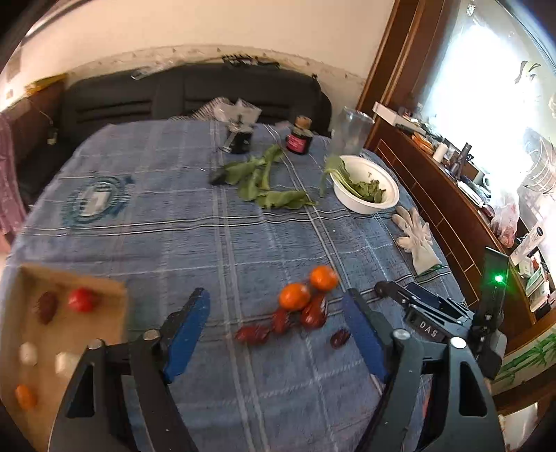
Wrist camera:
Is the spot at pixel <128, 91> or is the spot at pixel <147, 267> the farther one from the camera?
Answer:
the spot at pixel <128, 91>
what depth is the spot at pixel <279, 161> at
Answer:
44.8cm
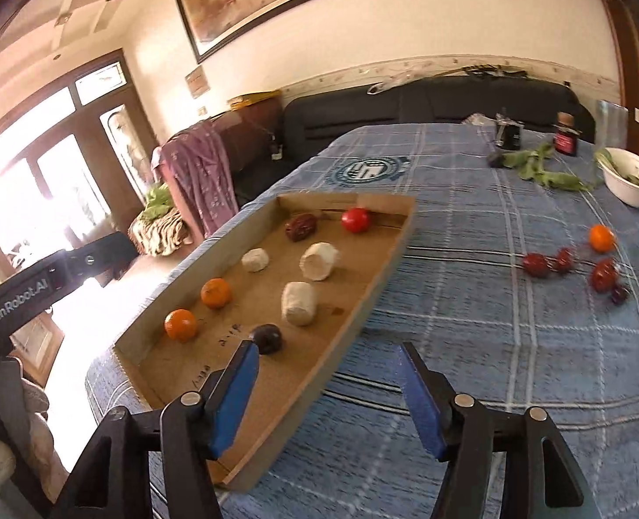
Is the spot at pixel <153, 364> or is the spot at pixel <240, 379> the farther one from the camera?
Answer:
the spot at pixel <153, 364>
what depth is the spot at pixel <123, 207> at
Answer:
255.4cm
